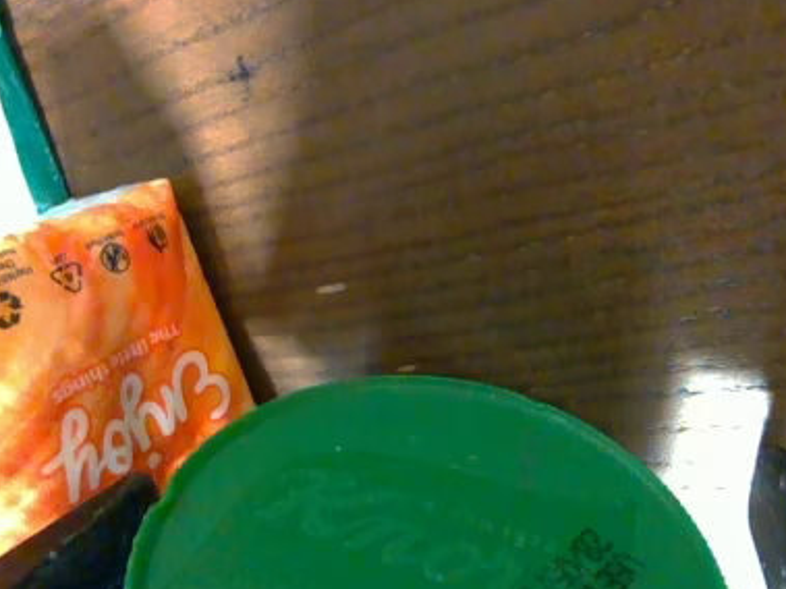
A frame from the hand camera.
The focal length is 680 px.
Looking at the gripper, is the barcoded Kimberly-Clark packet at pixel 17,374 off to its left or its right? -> Confirmed: left.
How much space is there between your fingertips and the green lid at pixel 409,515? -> About 0.027 metres from the green lid at pixel 409,515.
